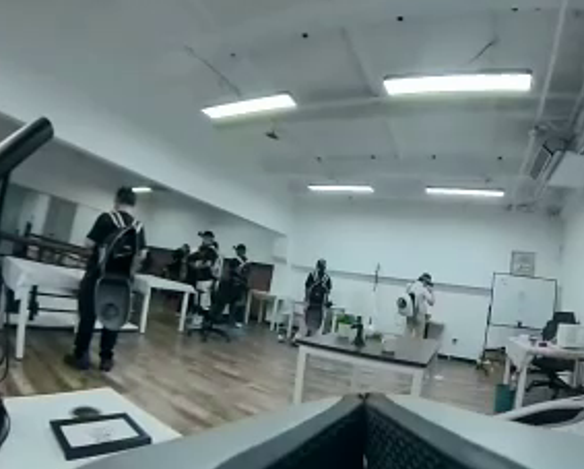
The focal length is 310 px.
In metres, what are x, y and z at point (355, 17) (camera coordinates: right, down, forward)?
(0.547, -2.131, 2.654)

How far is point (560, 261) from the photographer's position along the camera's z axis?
161.12 inches

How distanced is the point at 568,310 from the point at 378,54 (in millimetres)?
4573

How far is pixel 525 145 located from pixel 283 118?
3.508 meters

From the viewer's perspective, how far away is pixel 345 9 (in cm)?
260.1

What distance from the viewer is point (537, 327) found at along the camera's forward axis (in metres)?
4.032

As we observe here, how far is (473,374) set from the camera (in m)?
3.941

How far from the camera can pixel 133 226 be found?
2.589m

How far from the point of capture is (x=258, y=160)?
229.46 inches

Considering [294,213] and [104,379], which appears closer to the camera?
[104,379]

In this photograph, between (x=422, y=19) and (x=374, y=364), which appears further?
(x=422, y=19)

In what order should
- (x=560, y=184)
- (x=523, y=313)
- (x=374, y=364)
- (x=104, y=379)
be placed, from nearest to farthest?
(x=374, y=364)
(x=104, y=379)
(x=560, y=184)
(x=523, y=313)

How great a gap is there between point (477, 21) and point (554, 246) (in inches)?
161.02

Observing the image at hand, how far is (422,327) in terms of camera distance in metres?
4.489

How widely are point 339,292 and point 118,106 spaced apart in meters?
4.375

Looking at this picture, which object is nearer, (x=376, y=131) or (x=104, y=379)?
(x=104, y=379)

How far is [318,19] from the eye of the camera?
2.808 metres

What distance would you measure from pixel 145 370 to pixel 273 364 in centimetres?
154.9

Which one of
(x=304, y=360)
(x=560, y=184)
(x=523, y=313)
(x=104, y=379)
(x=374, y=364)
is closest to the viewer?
(x=374, y=364)

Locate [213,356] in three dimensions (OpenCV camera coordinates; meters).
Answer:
(-0.987, 1.470, 3.679)

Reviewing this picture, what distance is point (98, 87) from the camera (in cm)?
360.8

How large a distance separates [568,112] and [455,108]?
4.472 feet

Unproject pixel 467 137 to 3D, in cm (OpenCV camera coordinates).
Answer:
(235.7, -137.1, 372.4)
